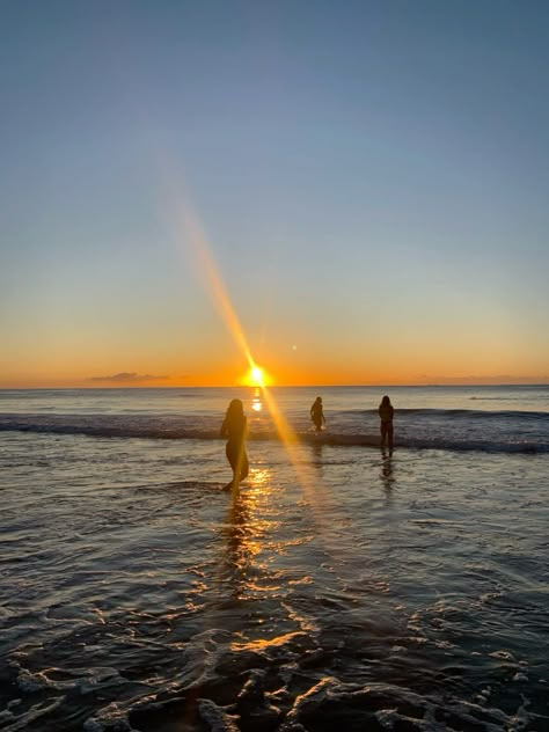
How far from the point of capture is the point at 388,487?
1470 centimetres

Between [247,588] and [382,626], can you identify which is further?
[247,588]

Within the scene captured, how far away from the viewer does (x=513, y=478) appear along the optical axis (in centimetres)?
1617

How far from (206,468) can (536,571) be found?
41.9ft

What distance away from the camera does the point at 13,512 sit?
1129cm

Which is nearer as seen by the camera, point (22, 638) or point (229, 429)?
point (22, 638)

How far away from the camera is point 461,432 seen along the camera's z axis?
114 ft

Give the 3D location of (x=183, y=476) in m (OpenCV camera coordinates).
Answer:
(-2.79, 3.39, 16.66)

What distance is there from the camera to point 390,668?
4871mm

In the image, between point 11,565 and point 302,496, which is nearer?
point 11,565

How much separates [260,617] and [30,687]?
92.6 inches

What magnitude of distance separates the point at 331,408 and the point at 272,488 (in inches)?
2482

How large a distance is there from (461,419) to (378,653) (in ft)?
154

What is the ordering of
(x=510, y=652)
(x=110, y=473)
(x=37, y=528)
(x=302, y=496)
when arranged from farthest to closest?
(x=110, y=473) → (x=302, y=496) → (x=37, y=528) → (x=510, y=652)

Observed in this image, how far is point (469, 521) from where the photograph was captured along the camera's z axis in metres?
10.4

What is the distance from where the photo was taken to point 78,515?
36.0 ft

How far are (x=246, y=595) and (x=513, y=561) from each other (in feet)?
13.3

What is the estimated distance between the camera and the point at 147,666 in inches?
193

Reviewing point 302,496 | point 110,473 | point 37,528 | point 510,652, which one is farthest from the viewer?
point 110,473

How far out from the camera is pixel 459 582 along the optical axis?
7.12 meters

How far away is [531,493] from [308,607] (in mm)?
9439

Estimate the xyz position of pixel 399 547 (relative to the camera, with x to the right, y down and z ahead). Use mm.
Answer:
(1994, 2903, 8695)

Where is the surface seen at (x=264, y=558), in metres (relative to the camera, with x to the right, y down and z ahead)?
(-0.15, 2.89, 8.15)
